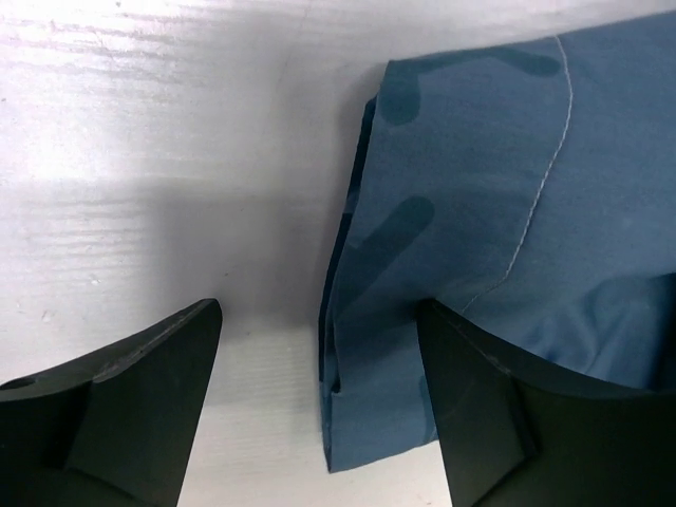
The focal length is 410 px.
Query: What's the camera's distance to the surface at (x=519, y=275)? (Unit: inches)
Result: About 5.5 in
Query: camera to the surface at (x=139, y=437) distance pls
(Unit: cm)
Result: About 8.9 cm
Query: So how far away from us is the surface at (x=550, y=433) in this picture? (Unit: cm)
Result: About 6.1 cm
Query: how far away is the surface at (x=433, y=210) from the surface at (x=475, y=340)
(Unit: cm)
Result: About 4.3 cm
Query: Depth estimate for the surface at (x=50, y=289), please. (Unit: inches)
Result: About 5.3 in
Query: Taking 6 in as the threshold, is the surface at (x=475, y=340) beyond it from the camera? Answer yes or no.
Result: No
